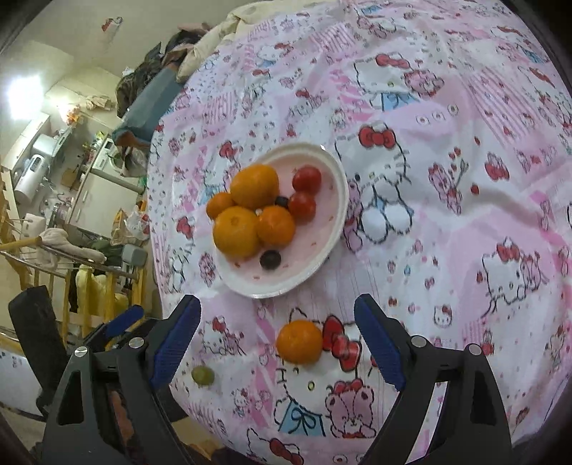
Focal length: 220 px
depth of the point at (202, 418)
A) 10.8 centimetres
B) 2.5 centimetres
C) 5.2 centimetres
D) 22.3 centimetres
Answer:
D
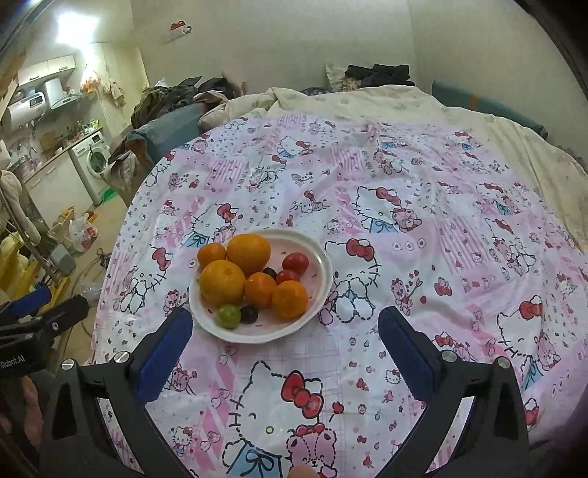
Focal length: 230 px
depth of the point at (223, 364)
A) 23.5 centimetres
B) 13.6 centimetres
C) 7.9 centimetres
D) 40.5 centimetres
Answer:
A
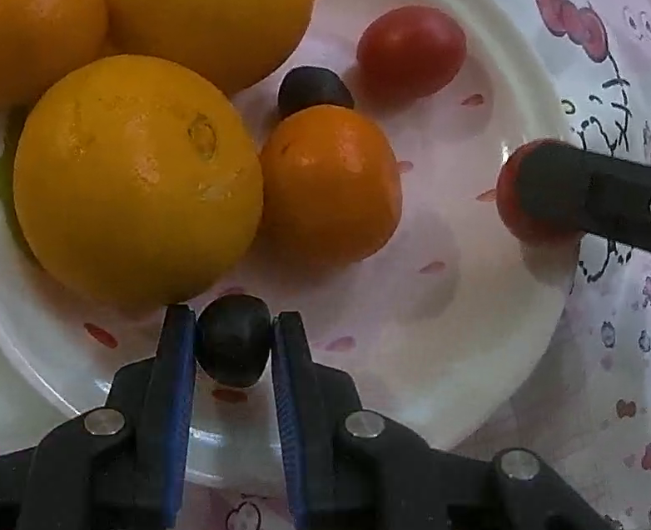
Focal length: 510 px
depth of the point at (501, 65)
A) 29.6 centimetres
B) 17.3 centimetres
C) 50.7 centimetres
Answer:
B
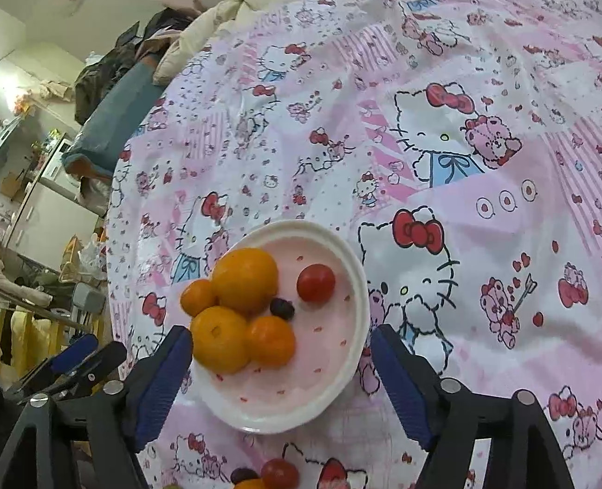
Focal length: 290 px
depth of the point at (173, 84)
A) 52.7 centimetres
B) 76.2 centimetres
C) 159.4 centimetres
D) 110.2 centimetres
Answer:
A
